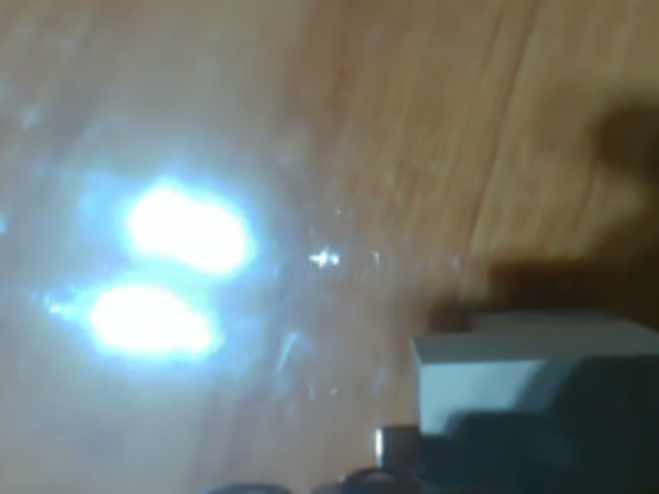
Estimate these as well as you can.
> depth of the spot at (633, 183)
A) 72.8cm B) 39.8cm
B
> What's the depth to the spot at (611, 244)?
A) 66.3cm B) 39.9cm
B
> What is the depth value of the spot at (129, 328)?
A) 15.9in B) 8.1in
A
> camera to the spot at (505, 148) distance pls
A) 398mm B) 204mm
A
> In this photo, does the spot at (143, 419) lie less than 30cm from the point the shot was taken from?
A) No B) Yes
A
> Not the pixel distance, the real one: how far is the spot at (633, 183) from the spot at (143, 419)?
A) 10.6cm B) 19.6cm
B
